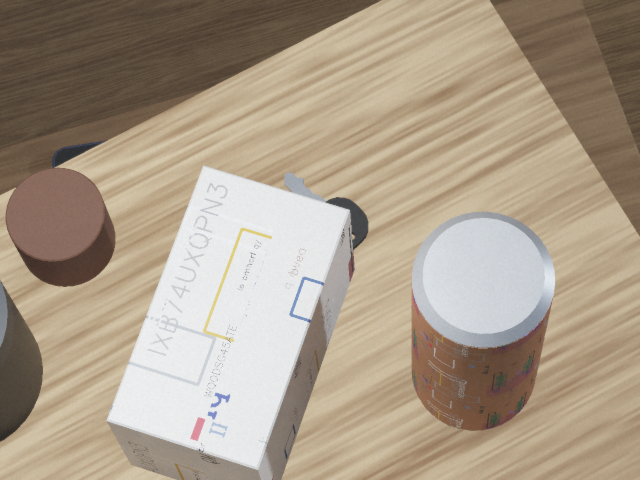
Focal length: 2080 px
Q: Estimate the cylinder at <61, 227>'s real width, not how big it looks in the image.
A. 2.6 cm
B. 1.6 cm
C. 1.0 cm
D. 4.1 cm
A: D
Q: Which has the larger distance to the camera, the can at <479, 318> or the cylinder at <61, 227>?
A. the cylinder
B. the can
A: A
